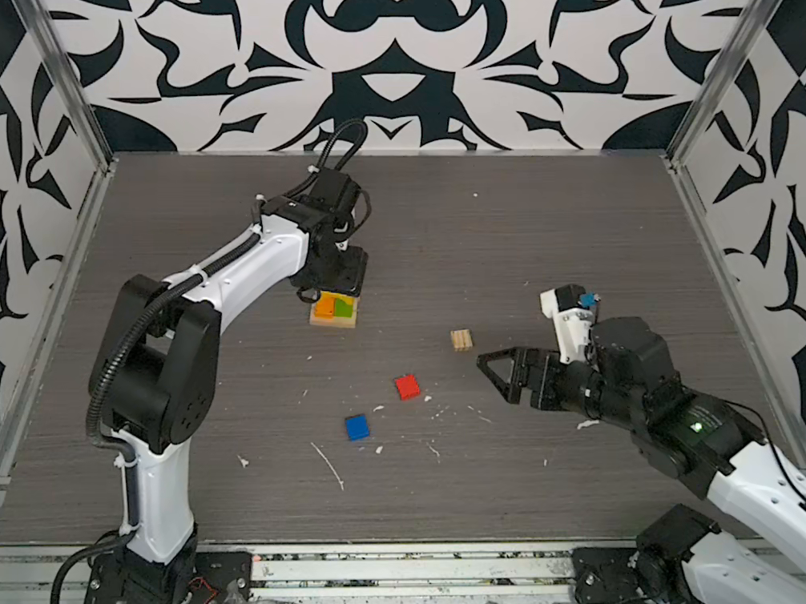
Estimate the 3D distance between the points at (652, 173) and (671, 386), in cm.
74.1
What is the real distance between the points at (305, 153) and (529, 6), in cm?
53.1
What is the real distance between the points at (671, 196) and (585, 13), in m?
0.416
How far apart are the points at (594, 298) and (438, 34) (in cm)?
57.8
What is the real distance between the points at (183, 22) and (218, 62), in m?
0.097
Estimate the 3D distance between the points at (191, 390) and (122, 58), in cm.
79.7
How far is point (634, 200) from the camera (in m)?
1.188
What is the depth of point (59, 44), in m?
1.067
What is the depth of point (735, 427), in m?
0.558
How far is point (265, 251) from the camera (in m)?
0.626
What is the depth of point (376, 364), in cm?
94.9
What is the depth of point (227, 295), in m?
0.553
